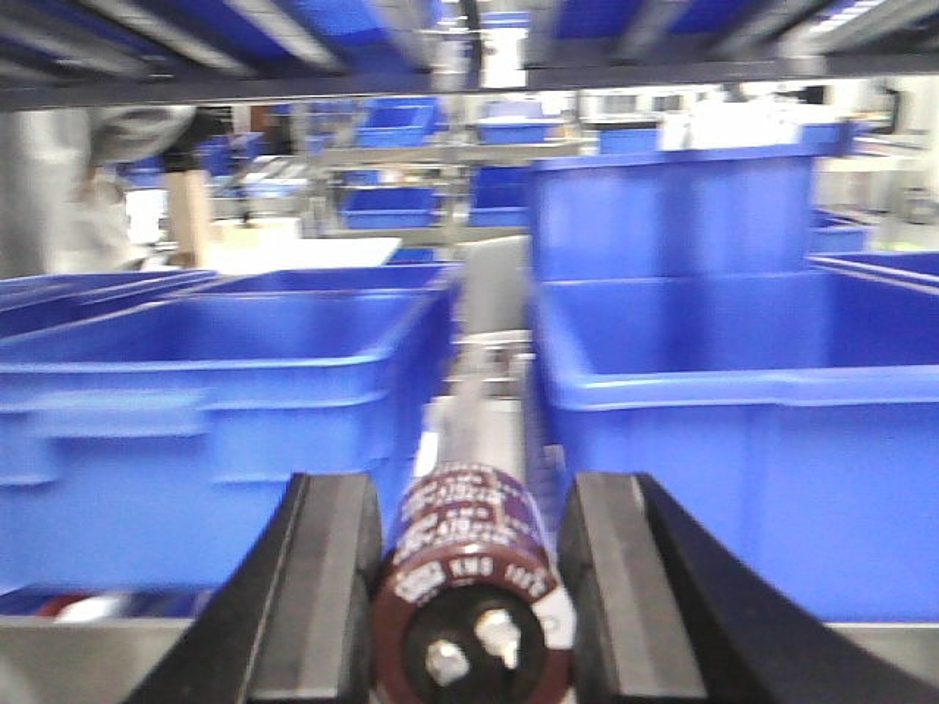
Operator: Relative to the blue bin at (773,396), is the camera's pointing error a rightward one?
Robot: no
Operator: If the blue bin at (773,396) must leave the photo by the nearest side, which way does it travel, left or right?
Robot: right
